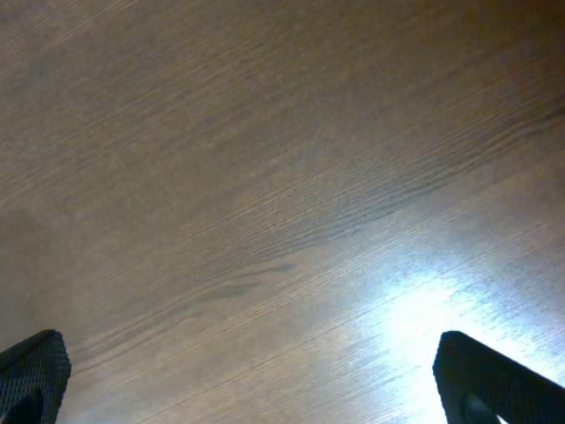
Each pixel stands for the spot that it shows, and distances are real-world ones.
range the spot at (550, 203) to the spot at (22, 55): 508 millimetres
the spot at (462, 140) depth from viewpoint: 372 millimetres
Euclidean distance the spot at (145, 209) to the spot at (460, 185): 297 millimetres
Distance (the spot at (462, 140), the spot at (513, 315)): 181 millimetres
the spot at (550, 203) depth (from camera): 389 millimetres
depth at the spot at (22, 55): 315 millimetres
